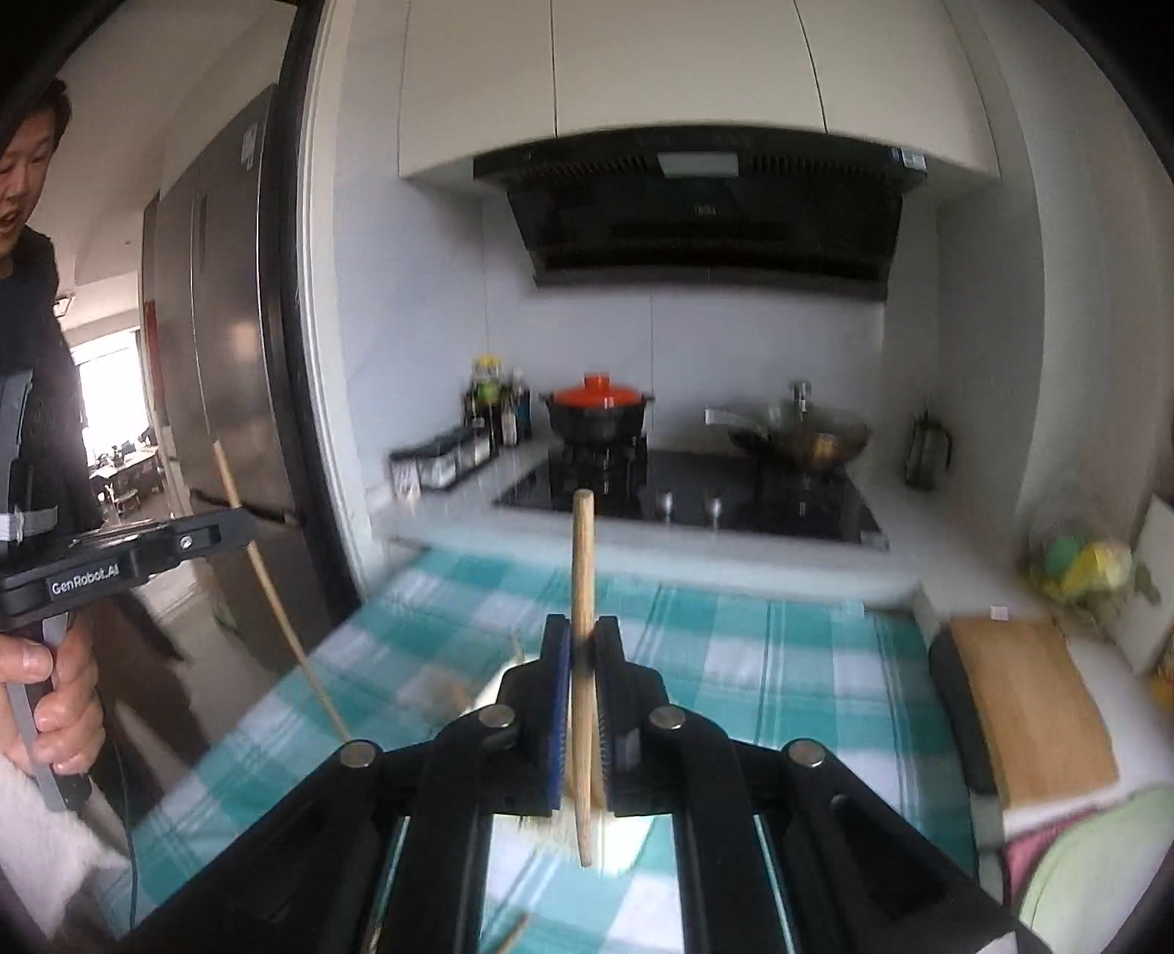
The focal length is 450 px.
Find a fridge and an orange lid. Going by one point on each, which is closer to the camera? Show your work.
Fridge: at (226, 365), depth ≈ 80.6 cm
Orange lid: at (596, 392), depth ≈ 91.1 cm
Compare the depths: 80.6 < 91.1
Closer to the camera: fridge
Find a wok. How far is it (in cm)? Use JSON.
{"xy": [808, 439], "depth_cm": 71.7}
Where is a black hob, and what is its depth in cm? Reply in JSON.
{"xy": [768, 494], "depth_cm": 82.8}
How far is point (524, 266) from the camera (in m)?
1.130
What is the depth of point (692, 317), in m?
1.057
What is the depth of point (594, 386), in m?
0.920
